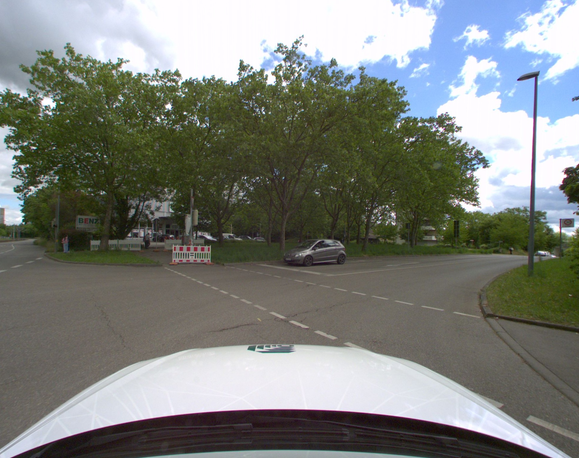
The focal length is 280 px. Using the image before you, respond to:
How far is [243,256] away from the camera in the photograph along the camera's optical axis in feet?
59.9

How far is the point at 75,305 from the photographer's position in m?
5.82

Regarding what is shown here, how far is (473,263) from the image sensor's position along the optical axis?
63.9 ft

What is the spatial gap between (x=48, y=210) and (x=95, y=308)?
32.9 metres

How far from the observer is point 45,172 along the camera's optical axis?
2061 centimetres

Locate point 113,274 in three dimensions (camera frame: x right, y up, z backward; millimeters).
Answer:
(-7398, -1857, -11277)

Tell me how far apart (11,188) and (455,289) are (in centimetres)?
2714

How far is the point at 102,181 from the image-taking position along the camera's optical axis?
25.3 m

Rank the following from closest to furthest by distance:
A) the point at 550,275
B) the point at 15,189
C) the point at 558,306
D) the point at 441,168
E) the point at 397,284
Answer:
1. the point at 558,306
2. the point at 397,284
3. the point at 550,275
4. the point at 15,189
5. the point at 441,168

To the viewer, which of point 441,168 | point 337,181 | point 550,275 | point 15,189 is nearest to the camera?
point 550,275

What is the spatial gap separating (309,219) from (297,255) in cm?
3725

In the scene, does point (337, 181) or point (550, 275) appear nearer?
point (550, 275)

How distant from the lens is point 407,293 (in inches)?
333

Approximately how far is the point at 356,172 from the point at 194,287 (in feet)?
48.3

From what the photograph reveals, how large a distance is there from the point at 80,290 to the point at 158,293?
2251 millimetres

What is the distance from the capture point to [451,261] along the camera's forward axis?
20.8m

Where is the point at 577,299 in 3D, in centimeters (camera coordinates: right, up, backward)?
(644, -157, -693)

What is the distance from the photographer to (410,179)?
72.0 ft

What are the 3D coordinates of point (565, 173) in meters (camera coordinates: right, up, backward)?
(22.80, 4.50, -25.79)

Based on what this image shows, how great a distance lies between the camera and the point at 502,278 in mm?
11077

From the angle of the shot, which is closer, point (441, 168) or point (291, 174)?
point (291, 174)

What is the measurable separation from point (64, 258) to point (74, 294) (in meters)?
13.4

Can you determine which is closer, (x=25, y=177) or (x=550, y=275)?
(x=550, y=275)
